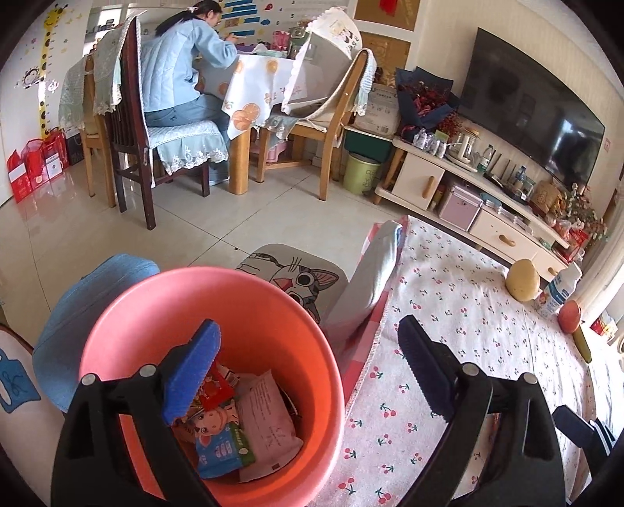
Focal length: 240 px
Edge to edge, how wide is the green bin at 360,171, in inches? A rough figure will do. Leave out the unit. 7
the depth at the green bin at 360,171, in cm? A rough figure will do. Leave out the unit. 142
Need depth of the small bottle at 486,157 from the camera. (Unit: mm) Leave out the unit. 1130
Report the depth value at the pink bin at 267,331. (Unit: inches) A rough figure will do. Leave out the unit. 8
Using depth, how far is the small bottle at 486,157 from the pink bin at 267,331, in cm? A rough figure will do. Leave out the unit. 166
